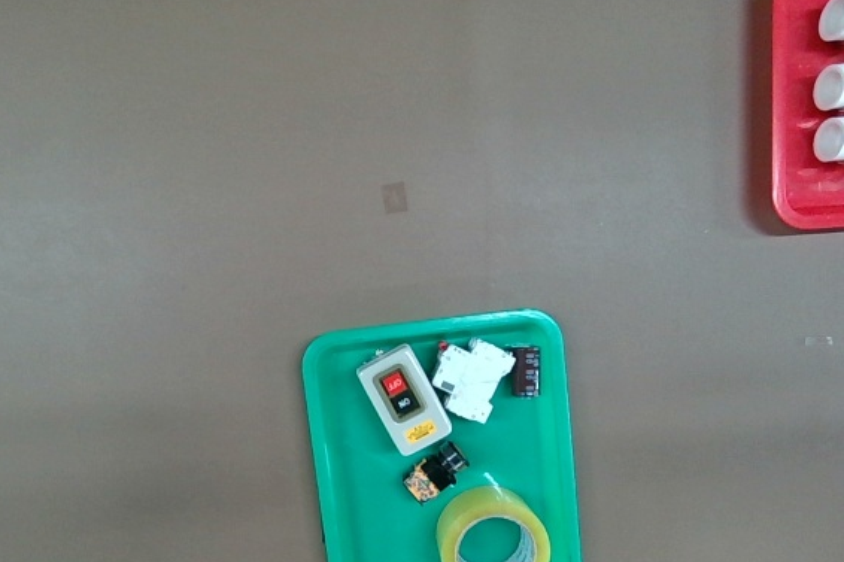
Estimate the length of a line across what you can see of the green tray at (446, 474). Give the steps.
True span ≈ 26.4 cm
Edge pixels: (320, 490), (571, 459)
Span in pixels = √((571 - 320)² + (490 - 459)²) = 253 px
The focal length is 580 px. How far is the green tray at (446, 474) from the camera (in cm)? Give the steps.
Depth = focal length × true span / span in pixels = 580 × 26.4 / 253 = 60.5 cm
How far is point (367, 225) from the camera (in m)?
0.59
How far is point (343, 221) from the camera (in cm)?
58.6
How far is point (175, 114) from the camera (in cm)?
57.2
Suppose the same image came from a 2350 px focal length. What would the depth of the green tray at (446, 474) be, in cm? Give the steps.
Depth = focal length × true span / span in pixels = 2350 × 26.4 / 253 = 245.2 cm
